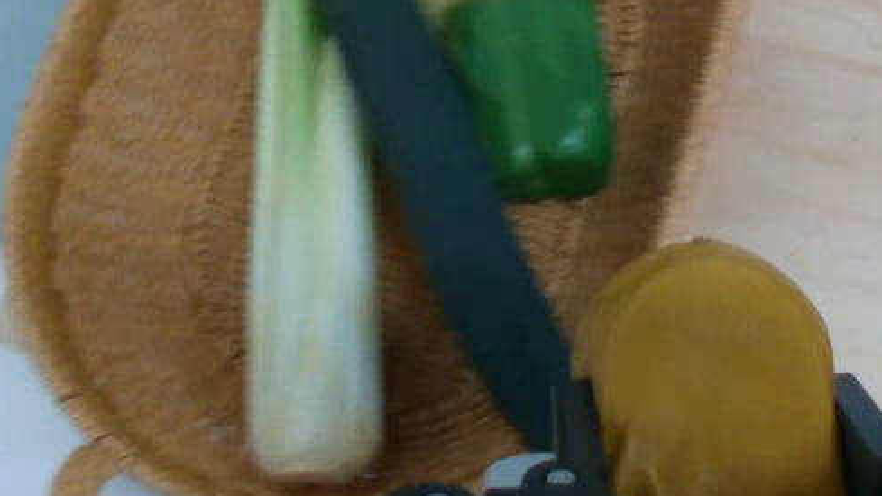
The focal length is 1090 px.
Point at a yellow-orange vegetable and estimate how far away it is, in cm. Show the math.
Location: (720, 424)
Edge pixels: (603, 437), (833, 414)
Span in the image = sqrt((833 - 603)^2 + (437 - 414)^2) = 231 px
Physical span: about 3.6 cm
Depth = focal length * physical span / span in the image = 1090 * 3.6 / 231 = 17.0 cm
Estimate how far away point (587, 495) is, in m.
0.14
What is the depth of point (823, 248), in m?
0.49
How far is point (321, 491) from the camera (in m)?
0.43
